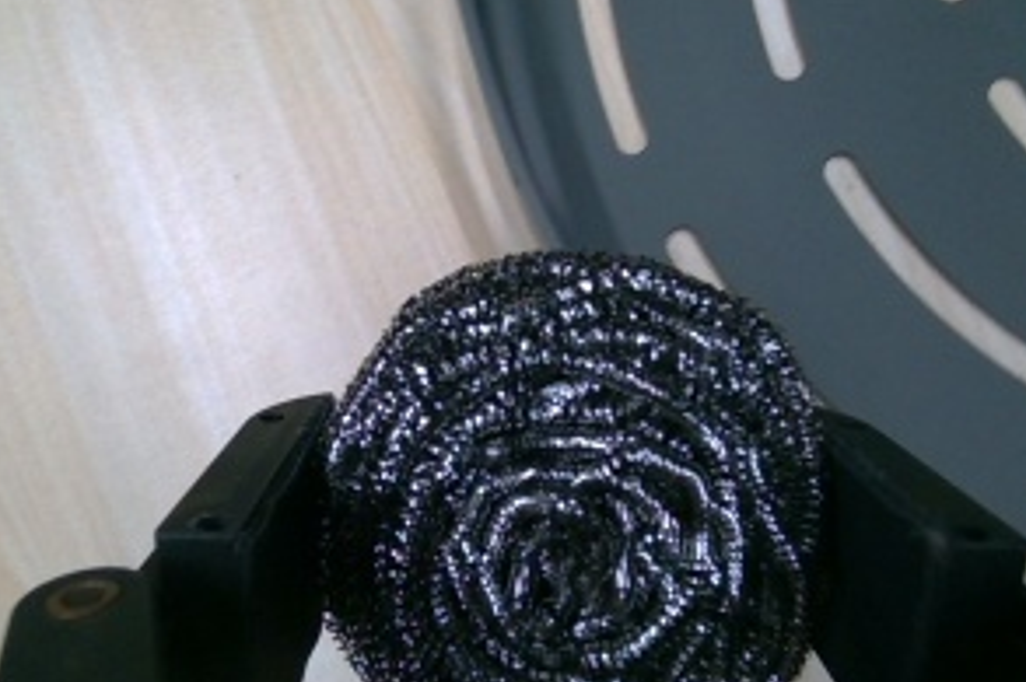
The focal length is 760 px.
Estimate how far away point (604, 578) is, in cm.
6.3
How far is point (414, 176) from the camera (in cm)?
18.9
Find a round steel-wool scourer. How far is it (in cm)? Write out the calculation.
Pixel: (576, 431)
Opposite edges: (334, 515), (817, 515)
Span in pixels = 817 - 334 = 483 px
Real span ≈ 4.3 cm
Distance = focal length × real span / span in pixels = 760 × 4.3 / 483 = 6.8 cm
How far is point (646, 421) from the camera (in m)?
0.063
